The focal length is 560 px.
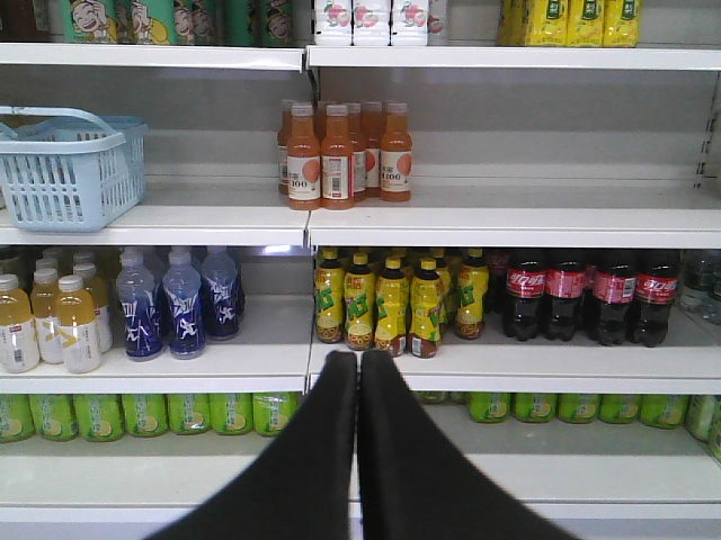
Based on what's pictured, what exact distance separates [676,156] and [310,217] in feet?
2.843

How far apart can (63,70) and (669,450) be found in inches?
61.76

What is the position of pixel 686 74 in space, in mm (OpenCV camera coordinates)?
(715, -388, 1215)

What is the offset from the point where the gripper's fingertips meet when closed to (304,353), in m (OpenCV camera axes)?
(-0.109, 0.179, 1.030)

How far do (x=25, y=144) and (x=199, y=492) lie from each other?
72.8cm

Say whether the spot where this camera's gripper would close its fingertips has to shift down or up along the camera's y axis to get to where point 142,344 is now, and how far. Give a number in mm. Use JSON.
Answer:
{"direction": "down", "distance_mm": 152}

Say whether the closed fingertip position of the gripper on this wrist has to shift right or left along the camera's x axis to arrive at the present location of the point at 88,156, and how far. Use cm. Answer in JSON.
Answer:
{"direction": "left", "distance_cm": 42.4}

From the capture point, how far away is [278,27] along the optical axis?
111.6 cm

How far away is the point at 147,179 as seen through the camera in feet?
4.193

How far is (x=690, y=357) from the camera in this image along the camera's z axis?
1.149 m

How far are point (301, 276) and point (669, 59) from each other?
892 millimetres

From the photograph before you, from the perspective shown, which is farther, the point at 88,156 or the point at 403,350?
the point at 403,350

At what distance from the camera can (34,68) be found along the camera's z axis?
1191mm

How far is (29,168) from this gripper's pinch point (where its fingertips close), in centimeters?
93.2

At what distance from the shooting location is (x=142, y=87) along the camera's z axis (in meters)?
1.225

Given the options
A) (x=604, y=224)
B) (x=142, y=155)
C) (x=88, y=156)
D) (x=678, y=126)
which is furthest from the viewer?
(x=678, y=126)

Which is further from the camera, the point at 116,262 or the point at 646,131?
the point at 646,131

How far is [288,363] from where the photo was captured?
3.654ft

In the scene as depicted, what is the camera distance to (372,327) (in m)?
1.143

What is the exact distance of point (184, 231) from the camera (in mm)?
965

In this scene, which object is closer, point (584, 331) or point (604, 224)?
point (604, 224)

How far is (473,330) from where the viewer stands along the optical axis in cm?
119.3

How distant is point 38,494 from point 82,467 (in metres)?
0.094

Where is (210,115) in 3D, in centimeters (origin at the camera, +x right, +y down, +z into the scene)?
(-32.8, -30.8, 124.6)

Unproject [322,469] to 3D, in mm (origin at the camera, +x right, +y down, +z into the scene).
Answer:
(-5, 28, 73)

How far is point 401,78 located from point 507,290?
519 mm

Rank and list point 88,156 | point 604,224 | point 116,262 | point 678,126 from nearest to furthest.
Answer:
point 88,156 < point 604,224 < point 116,262 < point 678,126
